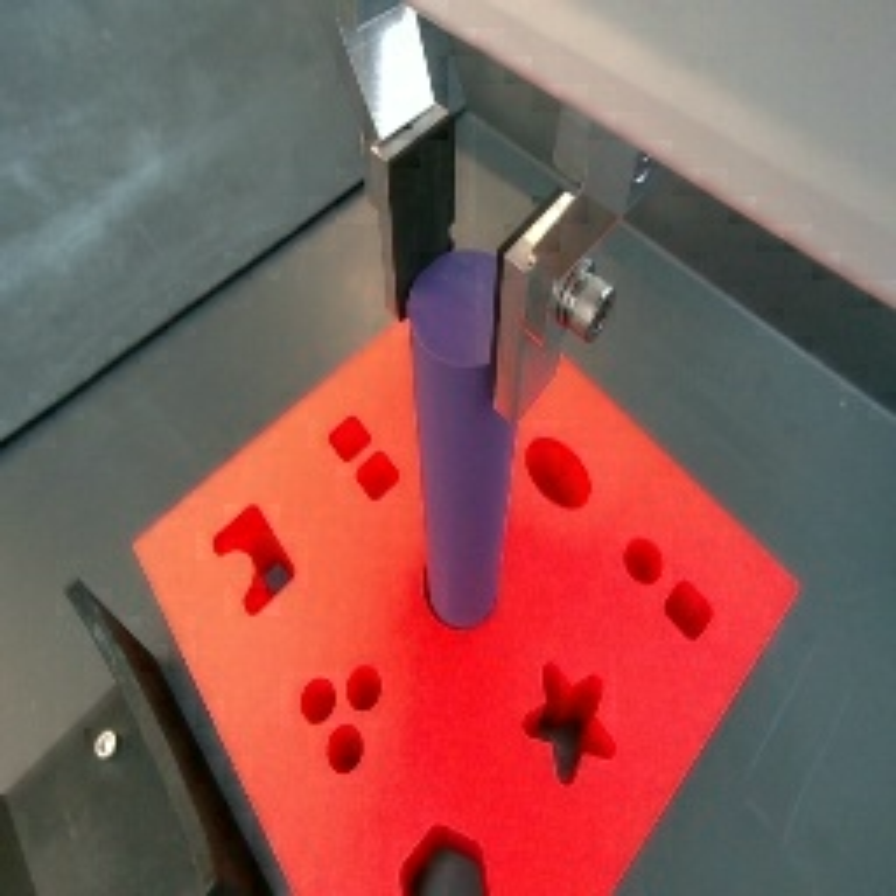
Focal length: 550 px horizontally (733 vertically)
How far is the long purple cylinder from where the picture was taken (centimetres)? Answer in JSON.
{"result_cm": 15.3}
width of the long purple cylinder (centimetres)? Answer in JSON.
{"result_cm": 2.6}
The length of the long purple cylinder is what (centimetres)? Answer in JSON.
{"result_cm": 12.8}
